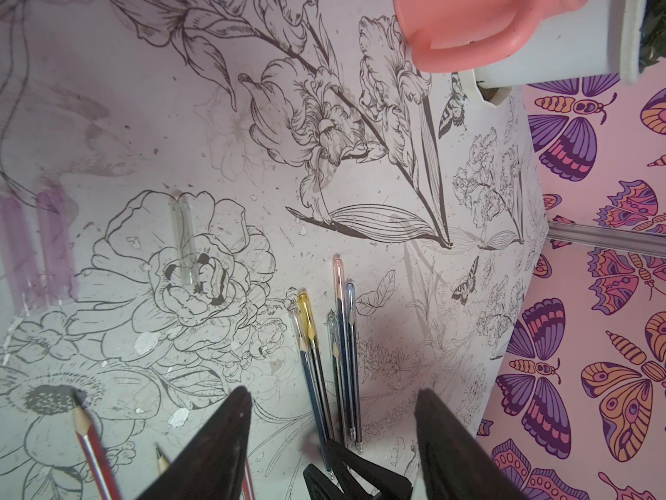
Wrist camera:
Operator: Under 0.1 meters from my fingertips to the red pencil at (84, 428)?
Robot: no
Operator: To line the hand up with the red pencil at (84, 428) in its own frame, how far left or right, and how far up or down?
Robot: left: 0.132 meters / down: 0.058 meters
